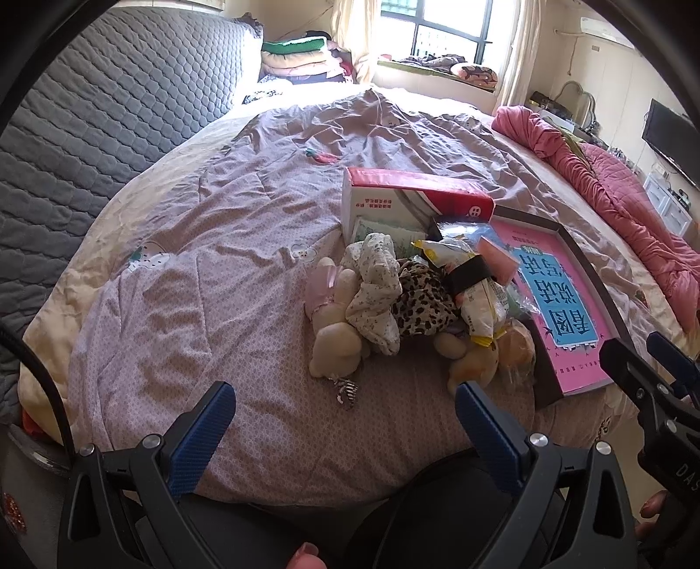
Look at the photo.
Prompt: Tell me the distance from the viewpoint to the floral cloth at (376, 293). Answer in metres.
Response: 0.176 metres

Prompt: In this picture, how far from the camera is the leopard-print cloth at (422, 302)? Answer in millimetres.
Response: 192 millimetres

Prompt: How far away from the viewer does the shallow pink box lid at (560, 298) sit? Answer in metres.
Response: 0.290 metres

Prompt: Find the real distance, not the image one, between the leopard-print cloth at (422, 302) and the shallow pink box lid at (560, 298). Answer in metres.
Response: 0.262 metres

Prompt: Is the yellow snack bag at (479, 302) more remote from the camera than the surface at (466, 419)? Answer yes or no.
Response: Yes

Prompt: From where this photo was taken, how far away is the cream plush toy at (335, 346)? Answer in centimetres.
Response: 19.0 centimetres

